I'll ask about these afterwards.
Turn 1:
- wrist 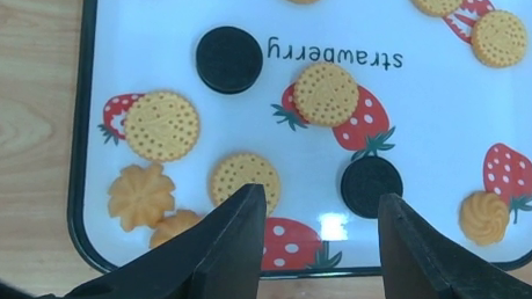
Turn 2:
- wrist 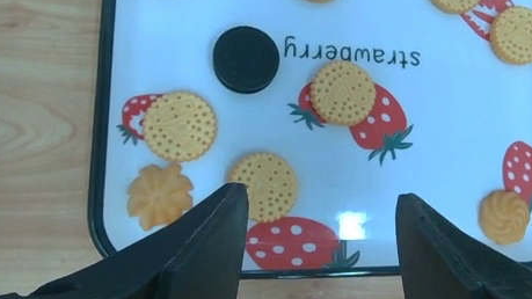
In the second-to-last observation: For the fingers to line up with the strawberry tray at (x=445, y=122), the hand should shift 3.9 in to the right.
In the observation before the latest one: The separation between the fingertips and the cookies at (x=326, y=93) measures 8.8 in.
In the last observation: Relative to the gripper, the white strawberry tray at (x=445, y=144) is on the right.
